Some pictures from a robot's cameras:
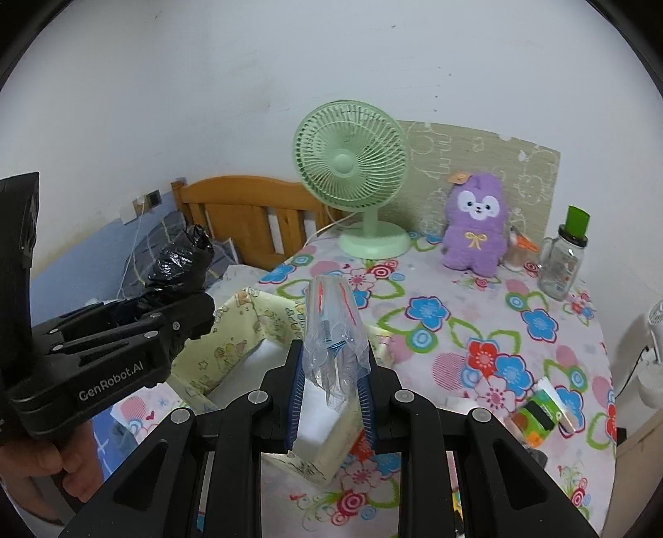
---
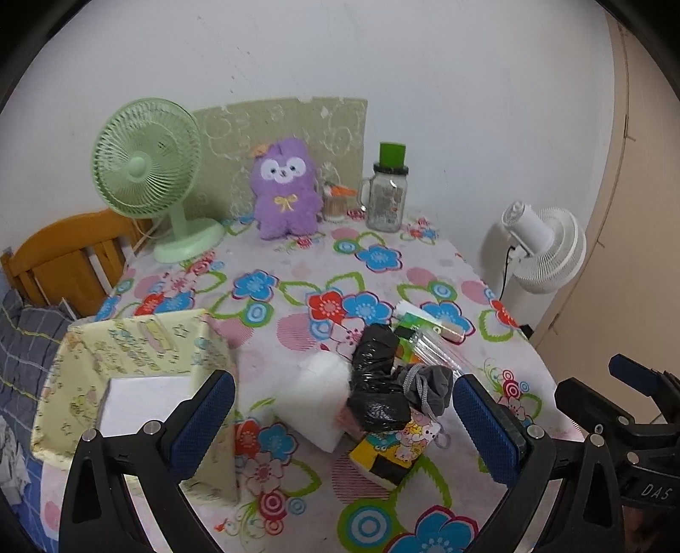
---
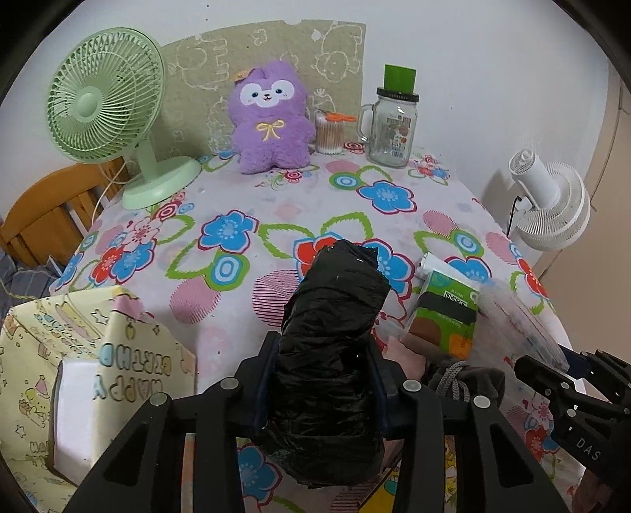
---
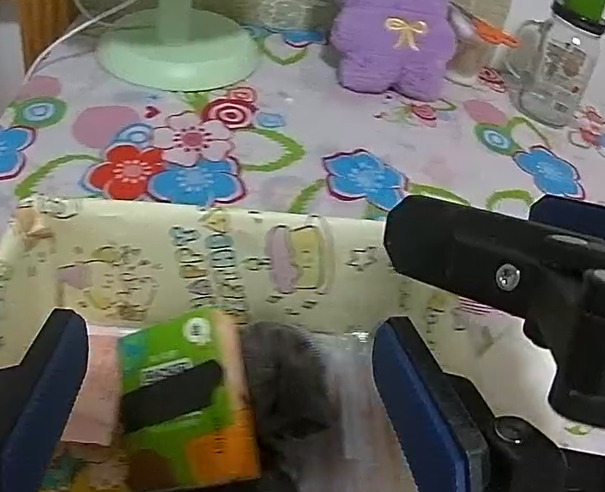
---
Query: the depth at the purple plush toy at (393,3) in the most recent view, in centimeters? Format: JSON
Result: {"answer_cm": 49.5}
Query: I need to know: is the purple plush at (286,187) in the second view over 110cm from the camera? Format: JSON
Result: {"answer": false}
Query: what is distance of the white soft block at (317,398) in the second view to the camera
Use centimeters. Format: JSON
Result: {"answer_cm": 23.1}
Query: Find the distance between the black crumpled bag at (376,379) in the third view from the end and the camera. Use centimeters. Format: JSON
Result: {"answer_cm": 21.9}
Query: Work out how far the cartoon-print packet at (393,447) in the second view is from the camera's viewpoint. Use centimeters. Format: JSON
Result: {"answer_cm": 19.4}
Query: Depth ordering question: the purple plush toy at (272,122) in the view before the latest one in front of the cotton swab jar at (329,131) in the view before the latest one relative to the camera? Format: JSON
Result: {"answer": true}
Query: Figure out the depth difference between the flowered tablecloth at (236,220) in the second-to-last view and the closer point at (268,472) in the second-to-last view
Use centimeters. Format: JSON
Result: {"answer_cm": 16.7}
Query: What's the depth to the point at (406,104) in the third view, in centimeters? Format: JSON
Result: {"answer_cm": 29.9}
